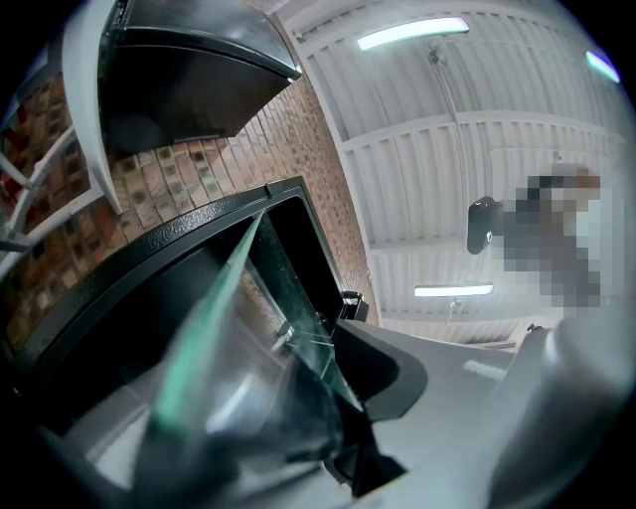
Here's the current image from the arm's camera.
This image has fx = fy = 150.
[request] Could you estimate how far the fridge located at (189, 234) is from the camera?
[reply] 122mm
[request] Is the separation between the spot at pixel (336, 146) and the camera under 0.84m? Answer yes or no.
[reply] no
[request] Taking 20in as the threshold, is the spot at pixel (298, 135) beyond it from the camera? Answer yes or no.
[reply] yes
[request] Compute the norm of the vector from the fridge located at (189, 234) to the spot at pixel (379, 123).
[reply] 2168mm
